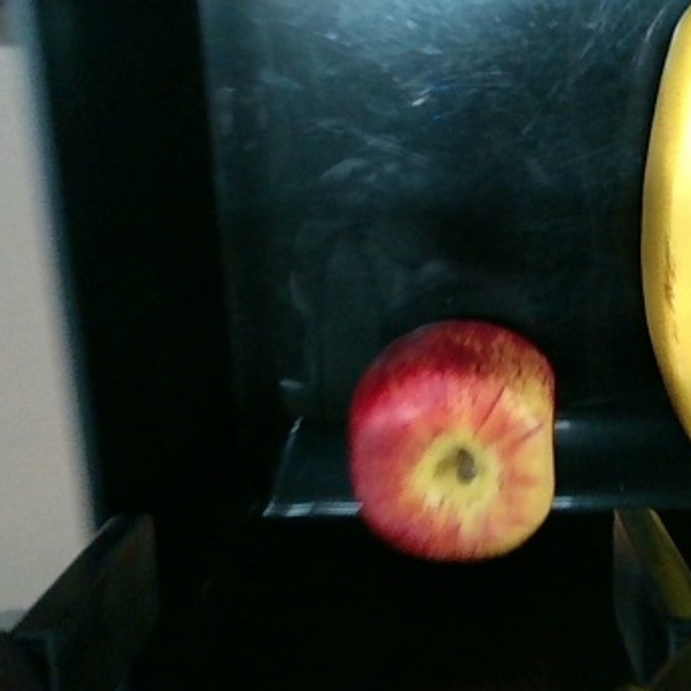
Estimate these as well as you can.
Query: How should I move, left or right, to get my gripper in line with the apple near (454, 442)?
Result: Right
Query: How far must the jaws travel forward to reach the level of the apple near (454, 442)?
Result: Around 2.3 inches
